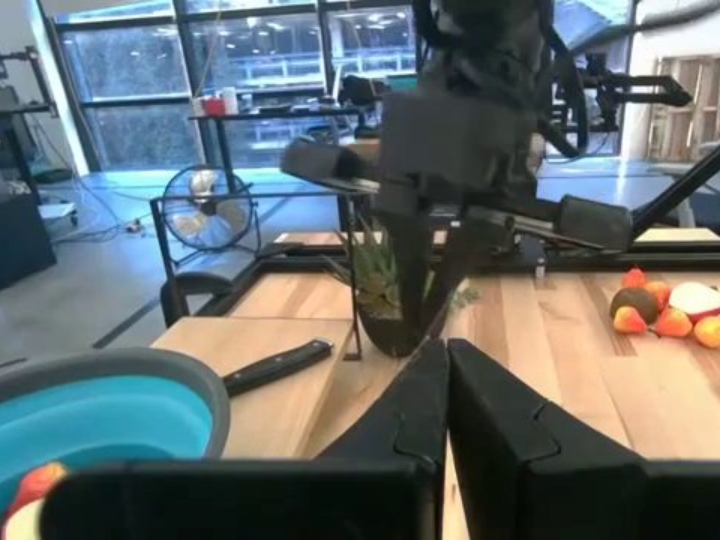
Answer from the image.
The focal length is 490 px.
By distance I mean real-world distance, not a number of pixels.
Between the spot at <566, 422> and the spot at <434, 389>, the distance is 2.1 centimeters.
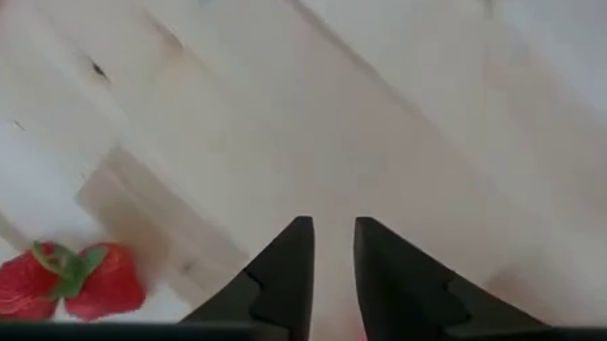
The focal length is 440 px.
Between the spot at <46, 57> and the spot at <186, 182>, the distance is 8.0 centimeters.
